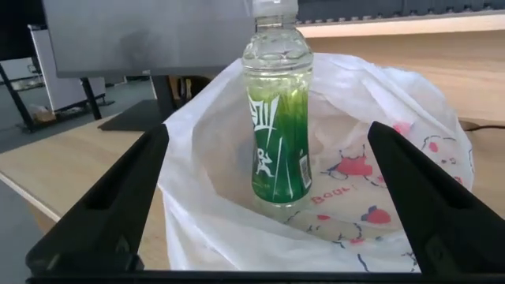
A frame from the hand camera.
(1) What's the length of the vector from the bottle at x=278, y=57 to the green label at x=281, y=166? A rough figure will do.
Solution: 110 mm
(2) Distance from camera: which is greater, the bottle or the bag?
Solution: the bag
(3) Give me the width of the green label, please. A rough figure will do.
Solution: 55 mm
